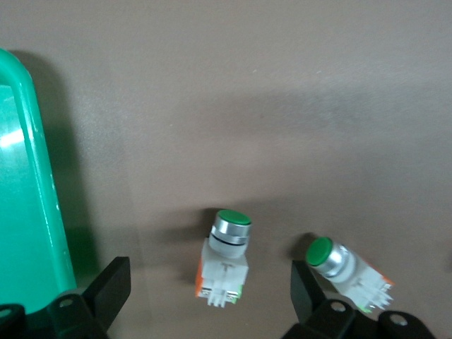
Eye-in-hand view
Measured along the approach axis, the fingertips are short of the green cap at <319, 251> by 45 mm.
Projected onto the approach axis, the distance from the fingertips to the green tray at <37, 272> comes to 42 mm.
Measured sideways from the fingers, the position of the green cap at <319, 251> is 80 mm to the right.
The lateral shift required before the jaws line up with the green tray at <37, 272> is 136 mm to the left.
